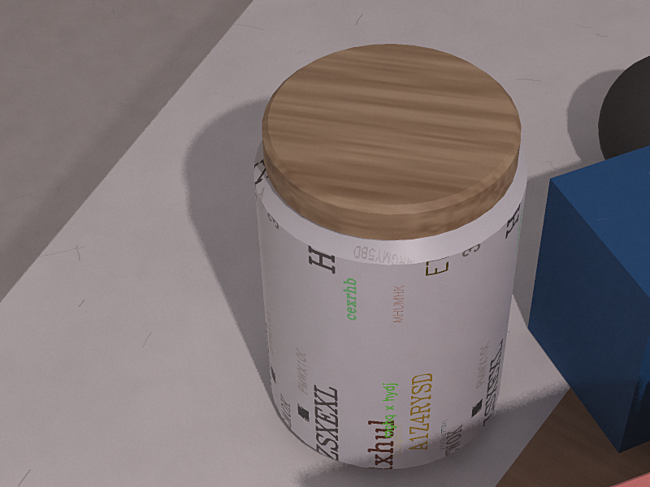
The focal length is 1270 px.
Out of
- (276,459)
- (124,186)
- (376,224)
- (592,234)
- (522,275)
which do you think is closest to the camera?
(376,224)

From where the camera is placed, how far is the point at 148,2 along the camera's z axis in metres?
2.041

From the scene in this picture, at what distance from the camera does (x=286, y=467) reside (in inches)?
18.69

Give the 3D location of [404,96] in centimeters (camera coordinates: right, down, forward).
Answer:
(2.6, -4.7, 41.1)

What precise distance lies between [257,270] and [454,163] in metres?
0.174

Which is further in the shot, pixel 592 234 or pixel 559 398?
pixel 559 398

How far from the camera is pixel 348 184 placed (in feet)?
1.257

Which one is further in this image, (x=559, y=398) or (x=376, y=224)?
(x=559, y=398)

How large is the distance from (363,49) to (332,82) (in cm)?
2.0

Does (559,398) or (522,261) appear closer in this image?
(559,398)

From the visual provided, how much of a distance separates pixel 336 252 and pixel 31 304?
0.193 metres

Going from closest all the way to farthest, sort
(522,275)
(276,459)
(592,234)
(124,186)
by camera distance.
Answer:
(592,234) → (276,459) → (522,275) → (124,186)

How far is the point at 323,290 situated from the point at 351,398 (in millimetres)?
52

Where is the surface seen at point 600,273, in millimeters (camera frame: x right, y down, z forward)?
(97, 11, 445)

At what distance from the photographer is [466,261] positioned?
395 millimetres

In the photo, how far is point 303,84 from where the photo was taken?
1.367 ft

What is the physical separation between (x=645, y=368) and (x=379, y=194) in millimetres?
126

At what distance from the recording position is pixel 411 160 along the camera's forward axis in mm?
390

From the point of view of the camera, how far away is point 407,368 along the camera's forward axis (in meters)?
0.424

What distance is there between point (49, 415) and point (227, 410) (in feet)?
0.228

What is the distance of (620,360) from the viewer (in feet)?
1.480

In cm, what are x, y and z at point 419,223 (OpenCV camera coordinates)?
(2.8, -0.6, 38.0)

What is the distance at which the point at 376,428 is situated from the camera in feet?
1.472
